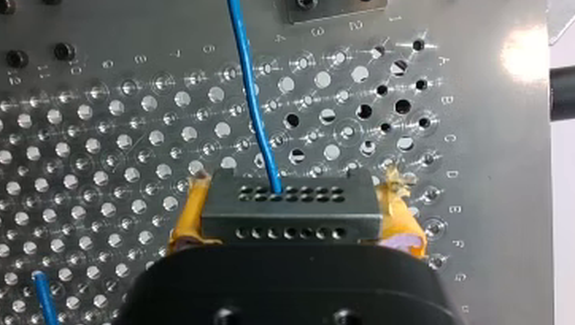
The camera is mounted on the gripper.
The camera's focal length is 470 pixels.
Relative to the camera, the connector near <288, 210> sits at a depth of one hundred ten millimetres.
Relative to the camera, point <221, 259> sits at a depth of eighty-three millimetres.
Relative to the camera, point <70, 35> sits at a depth of two hundred seventy-two millimetres.
Relative to the camera, point <123, 244> sits at a depth of two hundred ninety-seven millimetres.
Relative to the camera, point <81, 8> sits at a depth of two hundred sixty-seven millimetres.
